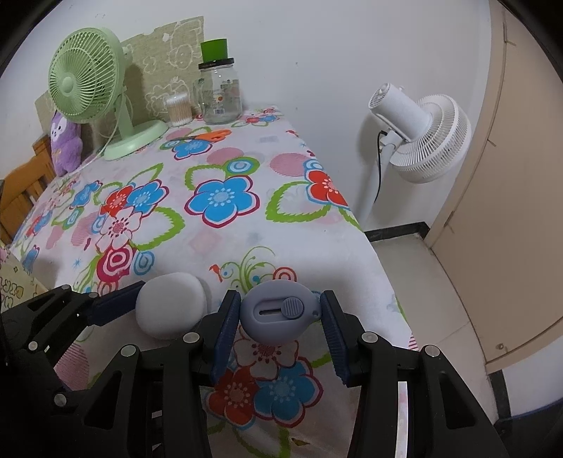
From the camera, how far is the surface at <298, 207>? Depth: 210 mm.
Any idea how far the surface at <169, 380> is from the surface at <298, 207>? roughly 184 mm
I'm trying to tell which is farther from the camera, the surface at <169, 380> or the surface at <286, 80>. The surface at <286, 80> sits farther back.
I want to know how far the surface at <301, 71> is from the camera. Close to 442 mm.
Give the depth of the surface at <441, 274> relative to the camera. Somewhere near 963 mm.
Distance of the surface at <286, 80> relative to the surface at <301, 71>? That's roughly 49 mm.
Of the surface at <316, 181> and the surface at <307, 71>, which sits deeper in the scene? My answer is the surface at <307, 71>.
